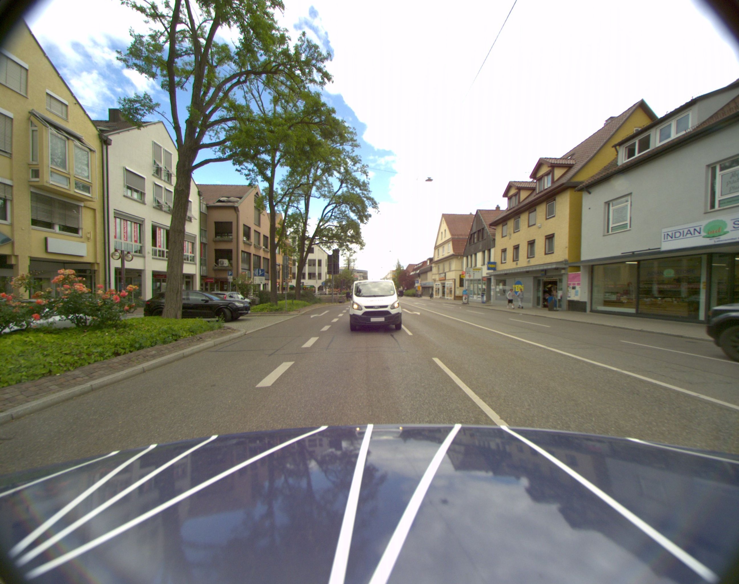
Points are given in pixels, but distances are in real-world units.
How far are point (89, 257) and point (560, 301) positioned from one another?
32328 millimetres

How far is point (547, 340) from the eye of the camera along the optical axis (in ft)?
27.3

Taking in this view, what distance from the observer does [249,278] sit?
27944 millimetres

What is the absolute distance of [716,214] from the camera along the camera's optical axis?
10.4 meters

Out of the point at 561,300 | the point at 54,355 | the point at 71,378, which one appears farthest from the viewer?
the point at 561,300

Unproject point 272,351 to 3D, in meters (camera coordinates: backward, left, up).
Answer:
(-7.31, 2.78, -1.59)

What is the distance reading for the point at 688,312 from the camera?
11931 mm

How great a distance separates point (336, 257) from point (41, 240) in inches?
837

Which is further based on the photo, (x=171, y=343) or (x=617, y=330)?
(x=617, y=330)

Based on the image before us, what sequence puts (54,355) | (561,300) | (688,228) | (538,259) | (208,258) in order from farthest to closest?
1. (208,258)
2. (538,259)
3. (561,300)
4. (688,228)
5. (54,355)

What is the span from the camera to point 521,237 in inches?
928

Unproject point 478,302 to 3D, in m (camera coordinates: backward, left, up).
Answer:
(-32.24, -13.37, -1.00)

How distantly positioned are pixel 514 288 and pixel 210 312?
80.8 ft

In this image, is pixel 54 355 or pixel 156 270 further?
pixel 156 270

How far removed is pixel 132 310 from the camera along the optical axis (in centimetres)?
645

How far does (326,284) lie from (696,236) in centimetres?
5239

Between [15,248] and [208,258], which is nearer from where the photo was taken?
[15,248]

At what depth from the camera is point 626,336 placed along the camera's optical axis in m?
9.59

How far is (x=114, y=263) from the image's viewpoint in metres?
18.1

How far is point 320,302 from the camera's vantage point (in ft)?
92.0

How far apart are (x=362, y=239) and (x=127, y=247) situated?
19.3 meters

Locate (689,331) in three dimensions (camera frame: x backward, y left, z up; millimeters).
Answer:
(-10049, -12338, -1426)

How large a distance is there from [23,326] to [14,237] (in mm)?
13533
